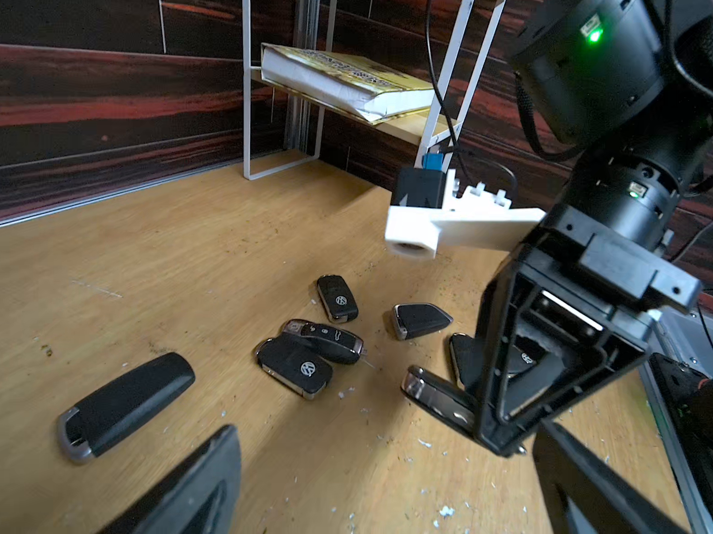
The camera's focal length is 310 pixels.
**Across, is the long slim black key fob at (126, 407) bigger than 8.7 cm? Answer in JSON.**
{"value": false}

